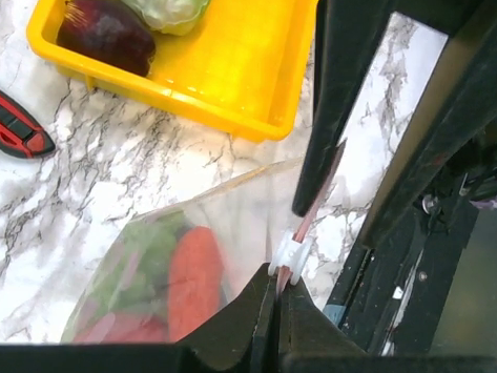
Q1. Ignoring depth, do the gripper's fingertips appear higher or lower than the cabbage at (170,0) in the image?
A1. lower

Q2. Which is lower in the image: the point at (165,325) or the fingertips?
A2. the point at (165,325)

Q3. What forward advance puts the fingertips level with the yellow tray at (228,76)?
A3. approximately 357 millimeters

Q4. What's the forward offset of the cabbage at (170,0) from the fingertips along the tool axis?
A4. approximately 336 millimeters

